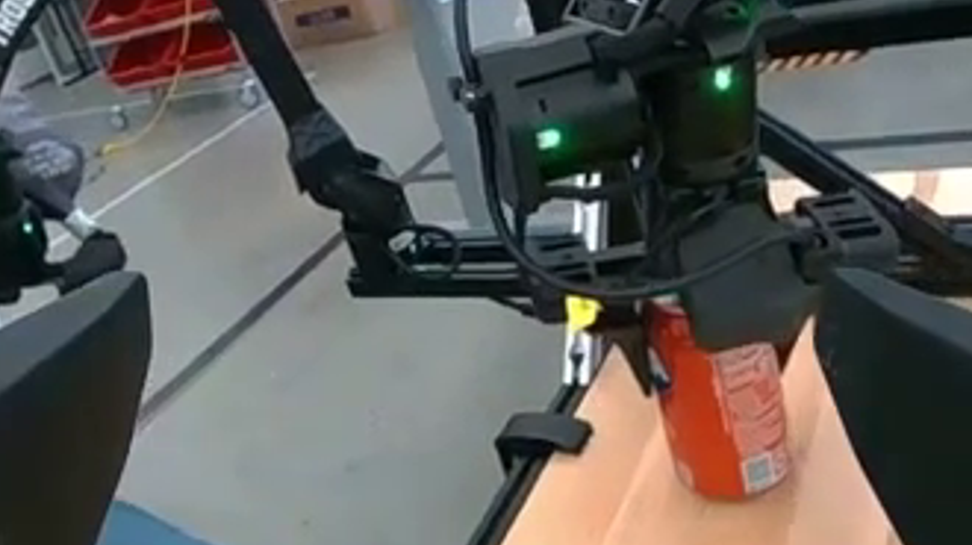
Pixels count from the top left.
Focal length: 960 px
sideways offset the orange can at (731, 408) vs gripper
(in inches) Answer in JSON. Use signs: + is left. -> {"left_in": -6.5}
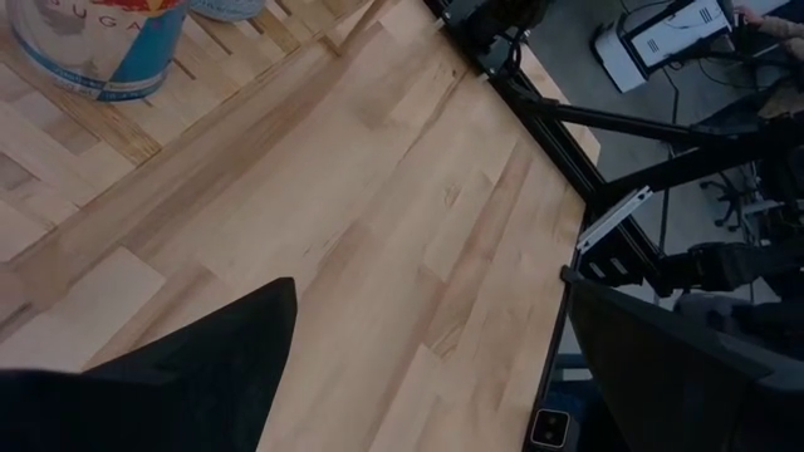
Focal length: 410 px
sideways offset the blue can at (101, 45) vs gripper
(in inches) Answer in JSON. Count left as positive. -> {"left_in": 4.5}
